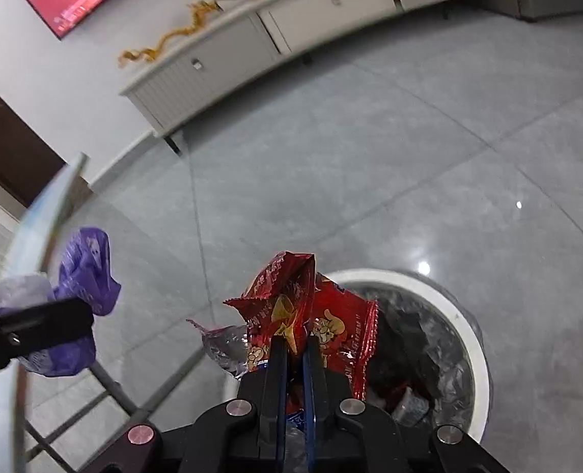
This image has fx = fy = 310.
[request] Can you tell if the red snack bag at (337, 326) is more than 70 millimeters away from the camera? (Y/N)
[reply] Y
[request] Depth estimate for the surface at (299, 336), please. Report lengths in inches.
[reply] I'd estimate 4.3 inches.
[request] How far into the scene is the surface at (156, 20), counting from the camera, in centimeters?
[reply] About 109.3 centimeters from the camera.
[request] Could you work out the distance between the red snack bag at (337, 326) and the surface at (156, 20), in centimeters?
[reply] 156.4 centimeters or so.
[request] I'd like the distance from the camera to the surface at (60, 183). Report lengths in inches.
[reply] The depth is 13.0 inches.
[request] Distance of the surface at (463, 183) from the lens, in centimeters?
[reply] 61.6 centimeters, roughly.
